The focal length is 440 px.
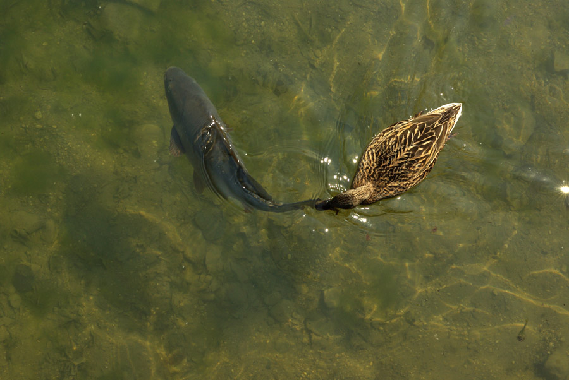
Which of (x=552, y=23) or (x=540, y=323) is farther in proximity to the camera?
(x=552, y=23)

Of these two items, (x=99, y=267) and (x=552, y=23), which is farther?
(x=552, y=23)

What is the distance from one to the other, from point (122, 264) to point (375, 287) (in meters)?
3.69

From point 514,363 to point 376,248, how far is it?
2.54 meters

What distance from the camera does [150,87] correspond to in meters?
6.97

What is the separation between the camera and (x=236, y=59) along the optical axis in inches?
283

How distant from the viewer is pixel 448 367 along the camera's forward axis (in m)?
6.23

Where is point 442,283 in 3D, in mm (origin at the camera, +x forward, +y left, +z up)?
(6465, -2346, -1391)

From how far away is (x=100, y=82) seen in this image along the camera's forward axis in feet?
22.9

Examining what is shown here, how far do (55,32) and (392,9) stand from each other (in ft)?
18.5

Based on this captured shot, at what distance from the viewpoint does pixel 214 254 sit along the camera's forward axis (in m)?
6.39

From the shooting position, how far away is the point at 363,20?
7.48 metres

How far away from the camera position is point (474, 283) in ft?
21.4

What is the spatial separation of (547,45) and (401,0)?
103 inches

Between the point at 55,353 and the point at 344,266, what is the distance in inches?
166

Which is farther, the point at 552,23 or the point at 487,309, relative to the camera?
the point at 552,23

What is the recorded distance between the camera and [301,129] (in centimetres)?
696

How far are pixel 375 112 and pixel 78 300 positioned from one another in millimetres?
5275

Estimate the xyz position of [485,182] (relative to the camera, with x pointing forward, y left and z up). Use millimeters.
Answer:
(6855, -3164, 114)

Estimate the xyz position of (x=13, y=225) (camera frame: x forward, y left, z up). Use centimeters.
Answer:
(636, 395, -52)

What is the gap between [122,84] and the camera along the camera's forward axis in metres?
6.97
